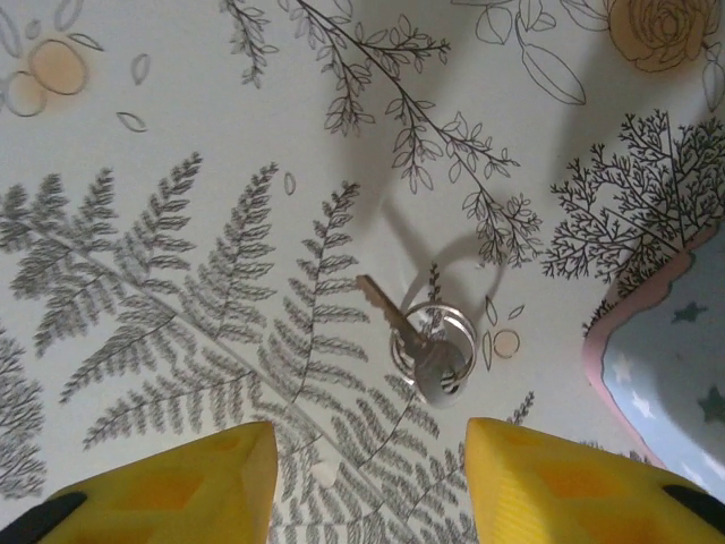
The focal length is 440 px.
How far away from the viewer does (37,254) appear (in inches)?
4.10

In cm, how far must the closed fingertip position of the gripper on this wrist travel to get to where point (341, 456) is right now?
2.6

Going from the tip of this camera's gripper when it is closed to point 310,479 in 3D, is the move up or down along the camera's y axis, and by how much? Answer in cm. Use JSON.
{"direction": "down", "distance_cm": 1.9}

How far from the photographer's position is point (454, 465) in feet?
0.384

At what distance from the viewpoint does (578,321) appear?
0.379ft

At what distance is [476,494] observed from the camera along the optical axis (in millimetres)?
87

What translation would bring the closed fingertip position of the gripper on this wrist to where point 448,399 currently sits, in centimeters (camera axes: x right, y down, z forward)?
(2.0, -0.2, 2.2)

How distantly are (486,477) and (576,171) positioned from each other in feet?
0.253

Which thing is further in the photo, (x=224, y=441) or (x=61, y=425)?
(x=61, y=425)

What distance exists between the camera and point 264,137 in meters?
0.105

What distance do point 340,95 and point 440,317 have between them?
2.35 inches

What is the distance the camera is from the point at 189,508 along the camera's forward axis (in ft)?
0.200

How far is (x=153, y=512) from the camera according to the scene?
0.197 feet

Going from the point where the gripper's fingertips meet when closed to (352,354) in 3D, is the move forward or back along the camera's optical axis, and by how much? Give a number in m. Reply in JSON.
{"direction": "forward", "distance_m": 0.019}

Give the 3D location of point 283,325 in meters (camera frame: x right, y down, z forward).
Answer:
(-0.020, 0.013, 0.110)

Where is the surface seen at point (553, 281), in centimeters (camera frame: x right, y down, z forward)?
(4.8, 0.3, 11.4)

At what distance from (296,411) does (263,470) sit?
0.092 feet

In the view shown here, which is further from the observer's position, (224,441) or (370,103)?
(370,103)

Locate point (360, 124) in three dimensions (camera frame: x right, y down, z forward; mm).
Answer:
(-1, -36, 107)

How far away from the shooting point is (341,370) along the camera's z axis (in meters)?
0.112

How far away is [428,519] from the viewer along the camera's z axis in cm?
11.8

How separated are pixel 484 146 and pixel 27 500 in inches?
5.67

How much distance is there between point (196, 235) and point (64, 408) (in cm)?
5.4

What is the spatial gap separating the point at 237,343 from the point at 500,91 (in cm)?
9.0
